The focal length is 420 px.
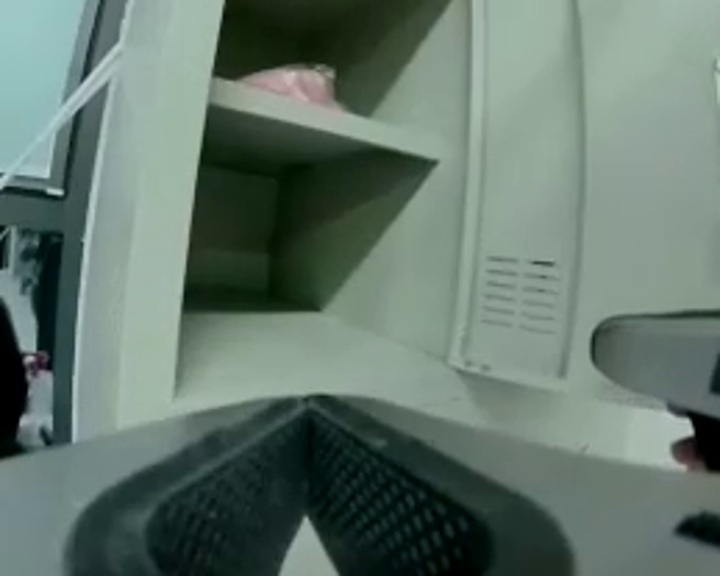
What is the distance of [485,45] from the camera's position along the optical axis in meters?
0.352

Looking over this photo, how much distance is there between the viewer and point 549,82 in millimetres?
322

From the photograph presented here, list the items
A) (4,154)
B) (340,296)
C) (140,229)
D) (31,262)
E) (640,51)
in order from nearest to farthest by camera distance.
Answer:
(140,229)
(640,51)
(340,296)
(4,154)
(31,262)

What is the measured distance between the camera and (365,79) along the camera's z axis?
504 mm

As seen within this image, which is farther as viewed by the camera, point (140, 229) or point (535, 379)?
point (535, 379)

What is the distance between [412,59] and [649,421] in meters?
0.820

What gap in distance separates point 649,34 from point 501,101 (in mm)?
139

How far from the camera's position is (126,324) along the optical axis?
0.201 meters

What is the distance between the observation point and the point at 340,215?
1.782ft

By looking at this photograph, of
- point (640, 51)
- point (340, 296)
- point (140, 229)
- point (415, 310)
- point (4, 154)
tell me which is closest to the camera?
point (140, 229)

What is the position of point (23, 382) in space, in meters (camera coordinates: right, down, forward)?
(-0.727, 0.247, 0.769)

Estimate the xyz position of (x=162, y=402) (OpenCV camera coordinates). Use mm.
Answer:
(-107, 67, 220)

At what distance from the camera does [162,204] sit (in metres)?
0.201

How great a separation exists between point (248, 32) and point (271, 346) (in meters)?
0.516

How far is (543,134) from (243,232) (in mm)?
477

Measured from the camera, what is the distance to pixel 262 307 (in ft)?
1.843

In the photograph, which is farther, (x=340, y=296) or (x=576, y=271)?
(x=340, y=296)

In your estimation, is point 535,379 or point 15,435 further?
point 15,435

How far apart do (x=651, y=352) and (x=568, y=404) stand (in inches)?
18.23

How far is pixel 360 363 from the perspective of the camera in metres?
0.370

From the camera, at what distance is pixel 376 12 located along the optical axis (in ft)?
1.570

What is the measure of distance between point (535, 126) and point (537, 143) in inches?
0.60

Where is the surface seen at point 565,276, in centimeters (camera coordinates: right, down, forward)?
(16.5, -0.5, 33.0)
